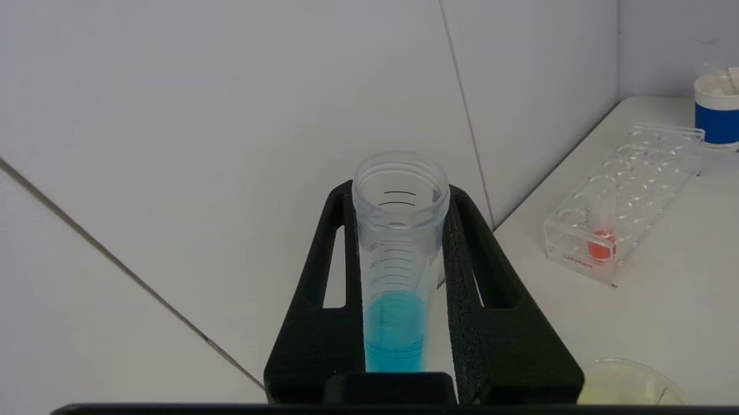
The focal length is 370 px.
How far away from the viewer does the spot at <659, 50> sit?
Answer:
24.4 inches
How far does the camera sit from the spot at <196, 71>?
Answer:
11.2 inches
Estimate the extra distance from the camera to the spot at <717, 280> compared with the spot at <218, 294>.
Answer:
2.6 inches
